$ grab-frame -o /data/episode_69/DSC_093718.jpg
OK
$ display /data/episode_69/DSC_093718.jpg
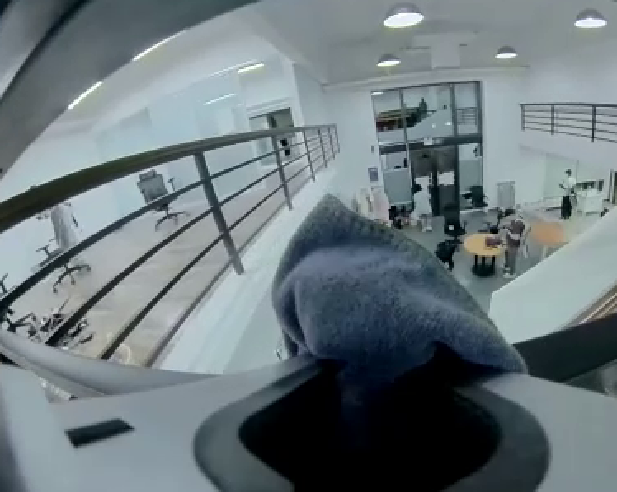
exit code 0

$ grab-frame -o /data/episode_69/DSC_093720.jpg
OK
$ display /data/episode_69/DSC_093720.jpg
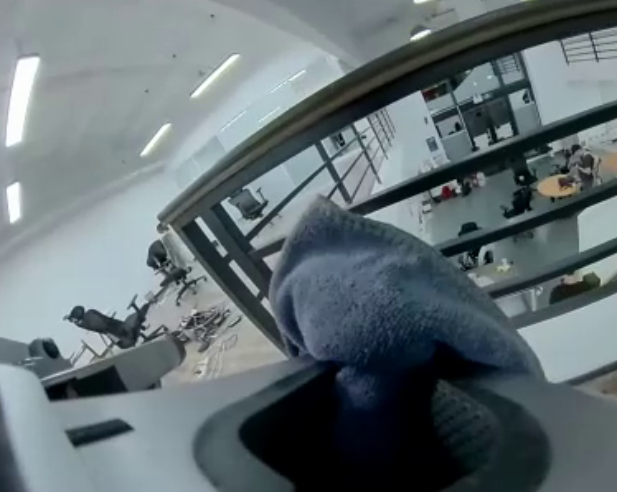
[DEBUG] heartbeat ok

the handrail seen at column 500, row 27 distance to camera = 0.26 m
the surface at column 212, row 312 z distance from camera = 2.88 m
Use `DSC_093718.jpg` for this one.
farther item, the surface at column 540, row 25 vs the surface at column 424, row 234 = the surface at column 424, row 234
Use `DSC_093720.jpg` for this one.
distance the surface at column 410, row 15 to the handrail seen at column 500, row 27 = 7.49 m
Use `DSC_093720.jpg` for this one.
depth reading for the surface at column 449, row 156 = 7.56 m
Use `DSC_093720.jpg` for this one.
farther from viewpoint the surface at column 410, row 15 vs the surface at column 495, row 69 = the surface at column 495, row 69
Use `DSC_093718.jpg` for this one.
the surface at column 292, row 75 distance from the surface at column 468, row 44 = 5.02 m
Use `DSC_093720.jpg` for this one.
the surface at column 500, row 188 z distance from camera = 6.30 m
